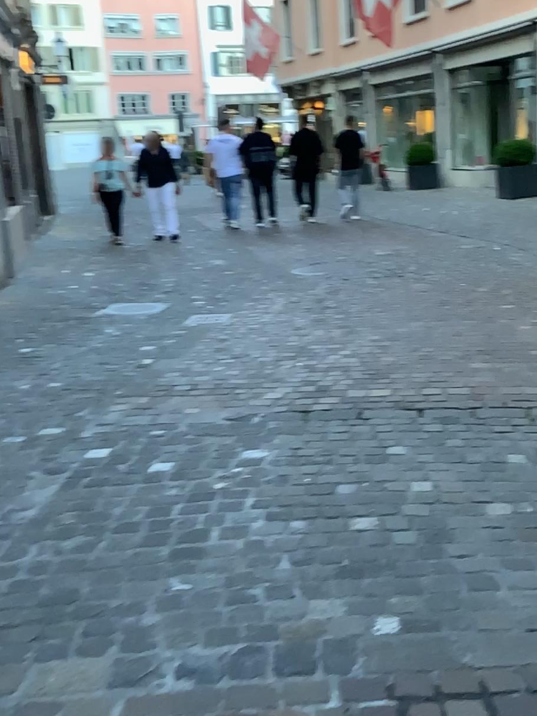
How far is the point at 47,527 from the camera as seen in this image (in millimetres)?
3225

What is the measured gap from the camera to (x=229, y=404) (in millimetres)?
4494

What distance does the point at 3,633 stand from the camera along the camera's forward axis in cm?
255

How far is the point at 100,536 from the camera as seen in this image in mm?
3111

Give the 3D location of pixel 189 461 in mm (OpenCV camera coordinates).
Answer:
(-312, 410, 3750)

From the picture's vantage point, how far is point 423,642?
232 centimetres

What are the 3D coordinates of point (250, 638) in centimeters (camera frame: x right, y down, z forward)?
(-4, 71, 241)

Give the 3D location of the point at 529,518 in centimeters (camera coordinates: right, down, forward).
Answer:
(84, 52, 298)

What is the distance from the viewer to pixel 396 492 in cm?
327

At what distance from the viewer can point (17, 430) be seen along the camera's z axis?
4.33 metres

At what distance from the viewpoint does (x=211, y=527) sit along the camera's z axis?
311 cm

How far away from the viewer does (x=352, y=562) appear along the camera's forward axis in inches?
109
